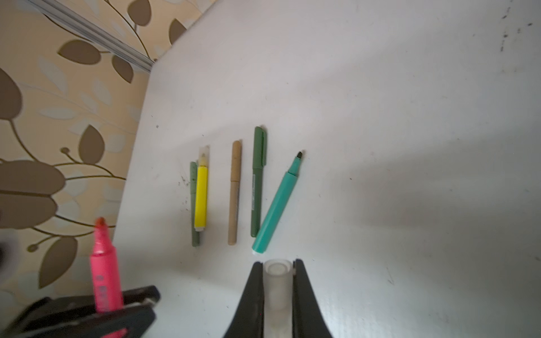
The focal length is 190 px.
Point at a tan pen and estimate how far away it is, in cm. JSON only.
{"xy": [234, 193], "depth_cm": 26.3}
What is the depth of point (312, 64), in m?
0.249
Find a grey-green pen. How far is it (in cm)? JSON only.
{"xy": [193, 205], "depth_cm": 30.9}
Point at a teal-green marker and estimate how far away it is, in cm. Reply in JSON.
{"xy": [278, 211], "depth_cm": 21.5}
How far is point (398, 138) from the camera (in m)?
0.171
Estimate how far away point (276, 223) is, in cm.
21.7
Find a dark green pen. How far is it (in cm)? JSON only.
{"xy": [257, 182], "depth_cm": 24.7}
